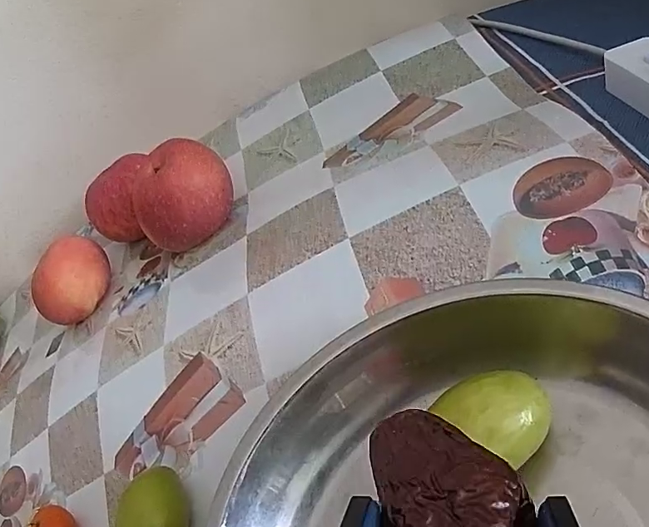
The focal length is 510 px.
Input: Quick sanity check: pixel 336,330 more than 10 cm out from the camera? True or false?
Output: True.
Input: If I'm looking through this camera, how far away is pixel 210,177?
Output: 33.9 cm.
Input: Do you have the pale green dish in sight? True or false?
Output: False.
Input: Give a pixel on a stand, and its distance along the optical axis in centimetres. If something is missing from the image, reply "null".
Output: null
